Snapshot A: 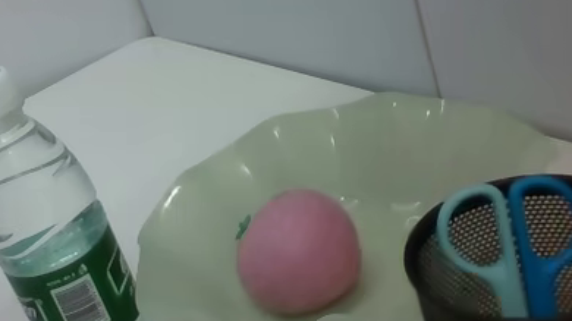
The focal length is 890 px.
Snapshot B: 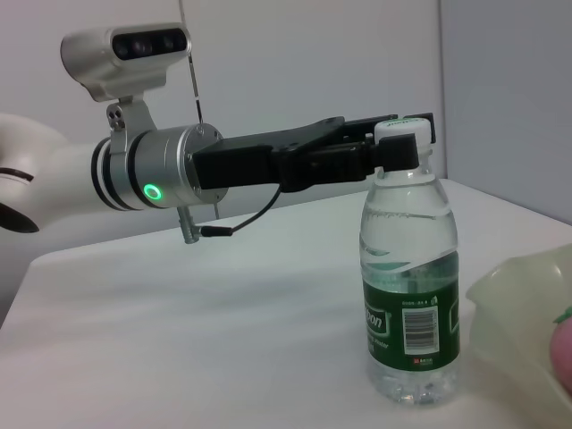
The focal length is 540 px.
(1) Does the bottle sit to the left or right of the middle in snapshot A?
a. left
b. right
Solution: a
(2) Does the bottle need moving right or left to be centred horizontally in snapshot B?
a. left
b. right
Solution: a
